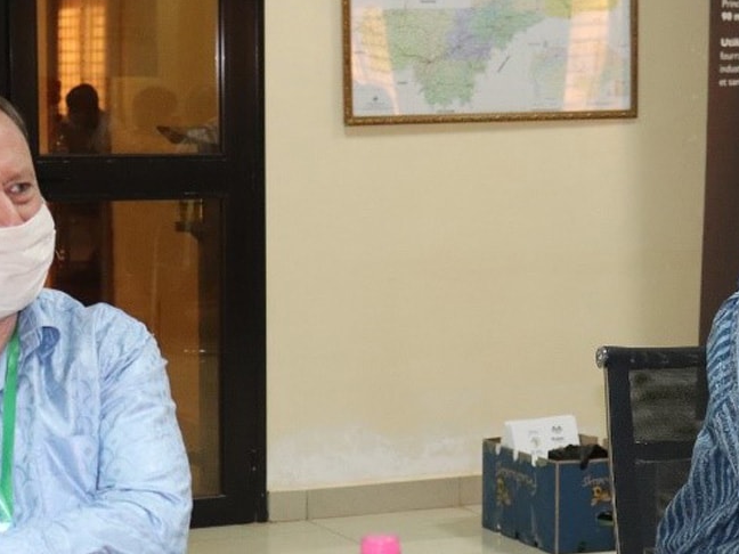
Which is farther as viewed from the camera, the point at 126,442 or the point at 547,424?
the point at 547,424

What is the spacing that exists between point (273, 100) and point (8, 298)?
3.73 meters

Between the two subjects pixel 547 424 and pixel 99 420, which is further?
pixel 547 424

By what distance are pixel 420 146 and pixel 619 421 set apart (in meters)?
3.65

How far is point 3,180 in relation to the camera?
2.35m

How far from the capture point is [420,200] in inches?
244

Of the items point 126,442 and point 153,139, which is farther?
point 153,139

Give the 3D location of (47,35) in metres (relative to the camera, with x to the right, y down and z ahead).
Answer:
(-1.01, -0.76, 5.73)

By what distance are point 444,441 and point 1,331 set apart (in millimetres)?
4027

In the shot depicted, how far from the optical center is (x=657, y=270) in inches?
257

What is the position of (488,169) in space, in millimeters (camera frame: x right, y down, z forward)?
(414, -374, 6267)

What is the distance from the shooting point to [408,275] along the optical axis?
6.20m

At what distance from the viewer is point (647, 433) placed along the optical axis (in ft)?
8.56

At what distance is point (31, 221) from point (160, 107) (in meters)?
3.58

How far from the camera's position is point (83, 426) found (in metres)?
2.34

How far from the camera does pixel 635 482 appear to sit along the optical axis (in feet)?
8.49

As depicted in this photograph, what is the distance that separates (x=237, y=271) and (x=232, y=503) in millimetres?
769

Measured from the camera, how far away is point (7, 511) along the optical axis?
2.24 meters

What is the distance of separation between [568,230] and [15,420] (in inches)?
168

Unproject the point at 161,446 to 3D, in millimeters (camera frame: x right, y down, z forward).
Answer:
(-264, 215, 2313)

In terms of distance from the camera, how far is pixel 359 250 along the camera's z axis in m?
6.13
